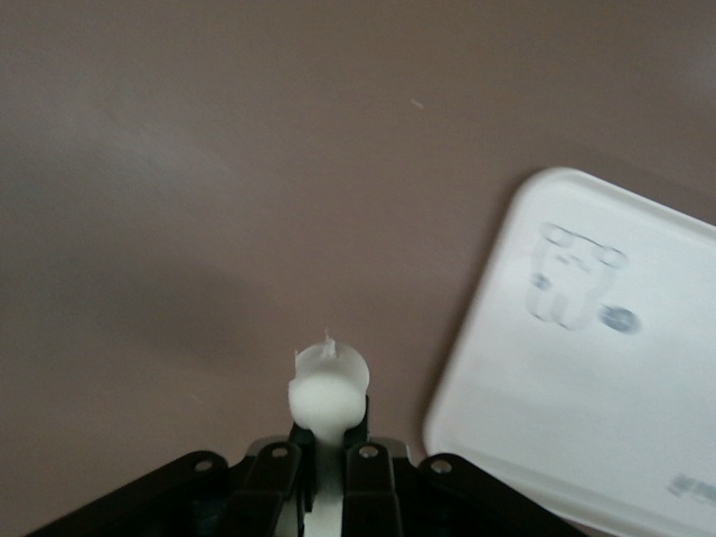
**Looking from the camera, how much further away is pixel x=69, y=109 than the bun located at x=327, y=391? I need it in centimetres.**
around 13.7 centimeters

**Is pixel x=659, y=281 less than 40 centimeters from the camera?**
yes

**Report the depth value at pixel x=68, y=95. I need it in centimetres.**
around 26.8 centimeters

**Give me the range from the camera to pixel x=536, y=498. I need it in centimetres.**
around 30.3 centimeters

